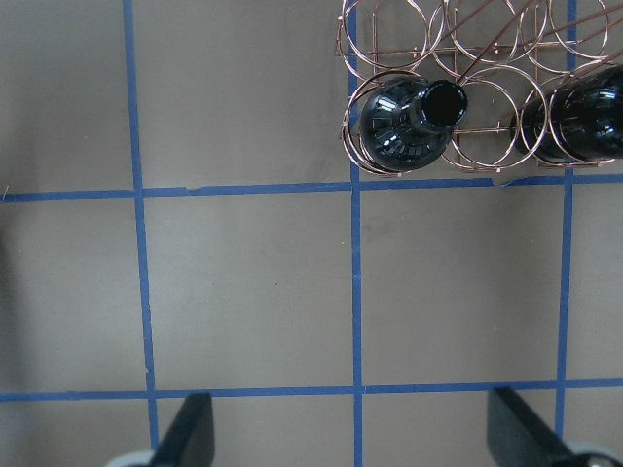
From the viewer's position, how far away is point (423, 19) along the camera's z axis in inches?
18.14

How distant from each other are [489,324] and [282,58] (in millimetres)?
381

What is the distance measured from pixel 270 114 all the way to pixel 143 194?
0.169 meters

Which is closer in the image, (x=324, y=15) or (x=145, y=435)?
(x=324, y=15)

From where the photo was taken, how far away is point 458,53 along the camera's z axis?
1.600ft

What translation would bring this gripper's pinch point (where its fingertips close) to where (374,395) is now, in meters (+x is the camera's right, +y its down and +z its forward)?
(0.057, 0.136, 0.375)

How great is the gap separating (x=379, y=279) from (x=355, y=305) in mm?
41

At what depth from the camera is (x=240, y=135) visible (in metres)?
0.500

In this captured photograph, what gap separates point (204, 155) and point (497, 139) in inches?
12.85

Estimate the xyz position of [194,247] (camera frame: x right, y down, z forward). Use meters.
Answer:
(-0.141, 0.020, 0.516)

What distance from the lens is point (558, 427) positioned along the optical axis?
0.536 meters

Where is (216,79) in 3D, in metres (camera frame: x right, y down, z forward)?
(-0.111, -0.166, 0.493)

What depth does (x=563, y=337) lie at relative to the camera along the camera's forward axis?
1.716ft

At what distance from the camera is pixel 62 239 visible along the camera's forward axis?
516 millimetres

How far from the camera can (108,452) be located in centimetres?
54.7

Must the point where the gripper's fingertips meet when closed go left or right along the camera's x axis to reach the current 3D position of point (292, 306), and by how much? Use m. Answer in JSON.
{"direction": "left", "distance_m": 0.040}

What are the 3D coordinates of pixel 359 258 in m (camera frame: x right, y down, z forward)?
(0.048, 0.032, 0.515)

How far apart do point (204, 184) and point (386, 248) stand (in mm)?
219

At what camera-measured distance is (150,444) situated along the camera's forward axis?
0.545 metres

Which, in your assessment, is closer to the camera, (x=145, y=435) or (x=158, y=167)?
(x=158, y=167)

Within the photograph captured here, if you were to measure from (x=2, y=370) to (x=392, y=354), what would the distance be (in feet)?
1.532

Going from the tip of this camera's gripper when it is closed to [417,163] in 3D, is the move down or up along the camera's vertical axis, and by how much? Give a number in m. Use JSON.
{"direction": "up", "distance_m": 0.111}

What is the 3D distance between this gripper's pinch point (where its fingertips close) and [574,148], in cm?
32.3

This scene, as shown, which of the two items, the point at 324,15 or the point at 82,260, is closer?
the point at 324,15

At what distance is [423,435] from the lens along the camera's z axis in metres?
0.539
